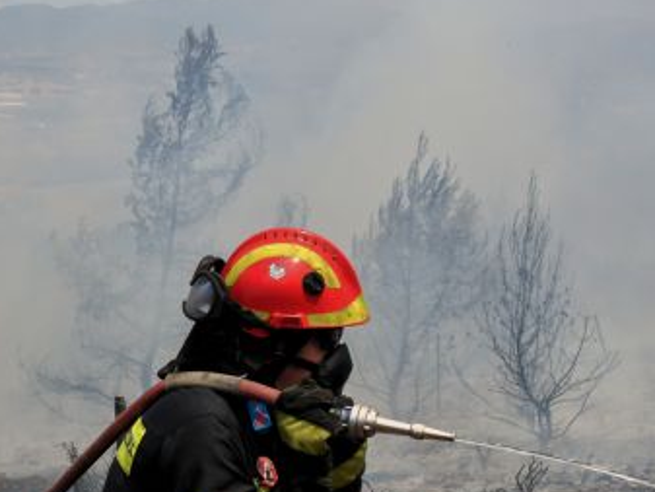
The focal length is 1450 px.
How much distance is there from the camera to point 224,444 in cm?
257

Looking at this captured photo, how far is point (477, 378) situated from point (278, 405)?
117 ft

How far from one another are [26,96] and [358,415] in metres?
77.0

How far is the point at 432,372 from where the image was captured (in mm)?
37808

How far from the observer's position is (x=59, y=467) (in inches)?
1118

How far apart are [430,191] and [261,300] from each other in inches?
1164

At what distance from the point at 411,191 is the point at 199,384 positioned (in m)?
27.0

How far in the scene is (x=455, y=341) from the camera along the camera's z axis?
128 ft

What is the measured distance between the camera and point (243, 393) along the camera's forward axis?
2.65 meters

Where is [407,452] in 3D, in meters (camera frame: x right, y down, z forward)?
(1.48, 3.82, 26.81)

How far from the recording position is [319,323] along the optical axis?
2.83 metres

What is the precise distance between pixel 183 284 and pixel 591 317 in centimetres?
1175

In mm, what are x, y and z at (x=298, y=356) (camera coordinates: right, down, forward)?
(-57, 218, 2845)

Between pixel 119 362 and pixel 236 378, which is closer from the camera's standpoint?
pixel 236 378

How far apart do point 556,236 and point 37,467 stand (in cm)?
2440

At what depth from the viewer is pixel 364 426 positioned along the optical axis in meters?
2.57

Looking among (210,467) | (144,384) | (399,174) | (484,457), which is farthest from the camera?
(399,174)

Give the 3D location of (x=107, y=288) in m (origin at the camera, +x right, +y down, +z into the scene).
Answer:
(-5.81, 1.13, 38.19)

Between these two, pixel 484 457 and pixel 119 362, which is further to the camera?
pixel 119 362

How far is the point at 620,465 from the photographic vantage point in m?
24.1

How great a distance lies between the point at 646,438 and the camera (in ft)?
95.2

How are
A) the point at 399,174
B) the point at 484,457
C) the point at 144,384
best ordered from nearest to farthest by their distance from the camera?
1. the point at 484,457
2. the point at 144,384
3. the point at 399,174

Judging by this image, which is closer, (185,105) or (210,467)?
(210,467)
